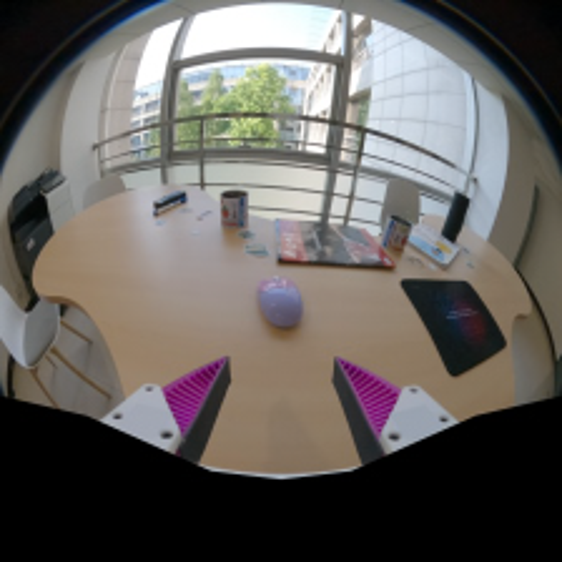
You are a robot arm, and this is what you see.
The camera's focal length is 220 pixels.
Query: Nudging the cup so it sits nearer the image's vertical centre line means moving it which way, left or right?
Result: left
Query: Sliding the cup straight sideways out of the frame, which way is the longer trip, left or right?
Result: left
